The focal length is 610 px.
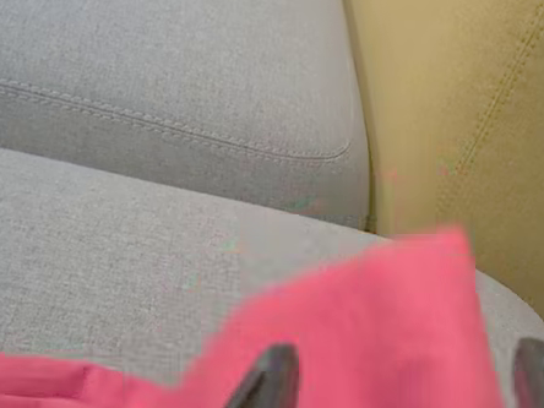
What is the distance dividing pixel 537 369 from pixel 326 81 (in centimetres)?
50.9

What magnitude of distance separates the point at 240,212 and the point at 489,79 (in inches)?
7.96

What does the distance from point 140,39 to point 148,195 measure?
19.8 centimetres

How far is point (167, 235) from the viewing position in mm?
321

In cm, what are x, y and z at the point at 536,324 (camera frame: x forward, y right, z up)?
(36.5, 17.0, -7.6)

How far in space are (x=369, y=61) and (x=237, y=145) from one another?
0.274 metres

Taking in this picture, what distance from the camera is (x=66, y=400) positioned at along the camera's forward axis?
186 mm

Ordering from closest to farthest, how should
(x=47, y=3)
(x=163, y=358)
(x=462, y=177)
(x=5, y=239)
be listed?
(x=163, y=358)
(x=5, y=239)
(x=462, y=177)
(x=47, y=3)

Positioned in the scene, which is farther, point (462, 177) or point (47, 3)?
point (47, 3)

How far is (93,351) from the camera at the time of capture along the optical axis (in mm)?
242

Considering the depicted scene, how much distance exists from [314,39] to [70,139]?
0.891ft

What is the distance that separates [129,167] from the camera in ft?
1.549

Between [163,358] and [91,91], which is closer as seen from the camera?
[163,358]

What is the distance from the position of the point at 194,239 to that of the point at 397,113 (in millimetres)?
291

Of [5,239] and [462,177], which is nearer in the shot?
[5,239]

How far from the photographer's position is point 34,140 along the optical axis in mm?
464

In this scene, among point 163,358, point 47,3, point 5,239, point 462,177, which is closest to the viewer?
point 163,358

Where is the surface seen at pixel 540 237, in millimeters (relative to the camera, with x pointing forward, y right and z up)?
(455, 212, -23)

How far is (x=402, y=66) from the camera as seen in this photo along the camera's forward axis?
57.3 cm

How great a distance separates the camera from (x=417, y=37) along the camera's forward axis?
552 millimetres

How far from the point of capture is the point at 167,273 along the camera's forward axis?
0.295m

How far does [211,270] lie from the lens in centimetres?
30.5

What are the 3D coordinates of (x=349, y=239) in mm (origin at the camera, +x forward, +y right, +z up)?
(379, 48, -22)
